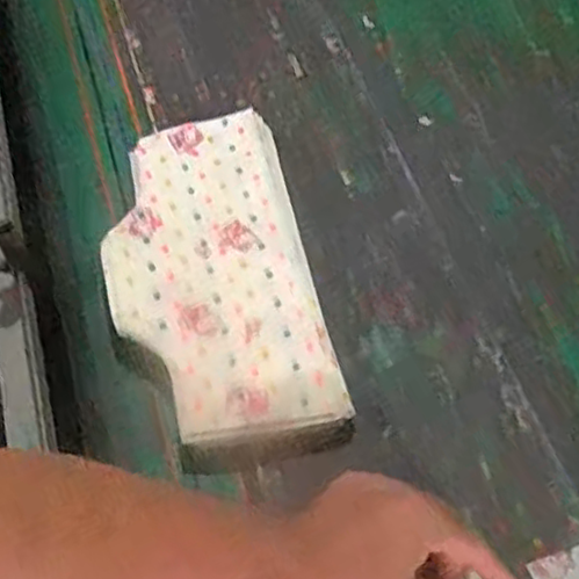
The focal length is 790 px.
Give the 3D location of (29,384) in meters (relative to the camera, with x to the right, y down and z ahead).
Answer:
(-0.242, 0.088, 0.722)

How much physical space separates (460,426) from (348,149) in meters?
0.304

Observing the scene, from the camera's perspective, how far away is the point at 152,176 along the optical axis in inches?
28.62

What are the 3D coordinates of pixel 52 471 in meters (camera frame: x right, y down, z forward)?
(-0.129, 0.099, 0.424)

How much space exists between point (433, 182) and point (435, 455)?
28.0 centimetres

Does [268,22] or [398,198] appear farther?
[268,22]

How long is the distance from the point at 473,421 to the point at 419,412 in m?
0.042

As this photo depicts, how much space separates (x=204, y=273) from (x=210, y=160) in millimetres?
127

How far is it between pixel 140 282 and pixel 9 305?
0.135m

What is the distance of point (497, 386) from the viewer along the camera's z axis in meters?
0.656

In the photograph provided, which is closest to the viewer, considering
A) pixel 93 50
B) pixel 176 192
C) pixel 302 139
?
pixel 176 192

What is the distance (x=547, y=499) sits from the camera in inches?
23.73

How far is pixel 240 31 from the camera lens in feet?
3.003

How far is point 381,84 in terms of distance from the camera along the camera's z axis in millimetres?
837

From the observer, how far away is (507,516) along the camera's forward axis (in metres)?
0.592

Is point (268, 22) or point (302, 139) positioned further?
point (268, 22)

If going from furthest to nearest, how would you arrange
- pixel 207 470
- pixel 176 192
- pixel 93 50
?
pixel 93 50 → pixel 176 192 → pixel 207 470

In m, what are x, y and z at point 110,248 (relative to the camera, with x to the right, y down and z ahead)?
(-0.157, -0.036, 0.685)

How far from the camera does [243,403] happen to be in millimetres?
603

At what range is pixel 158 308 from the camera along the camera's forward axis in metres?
0.649

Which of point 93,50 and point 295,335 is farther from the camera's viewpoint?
point 93,50

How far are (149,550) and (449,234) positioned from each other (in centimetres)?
41.7

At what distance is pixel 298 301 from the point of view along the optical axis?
65.8 cm
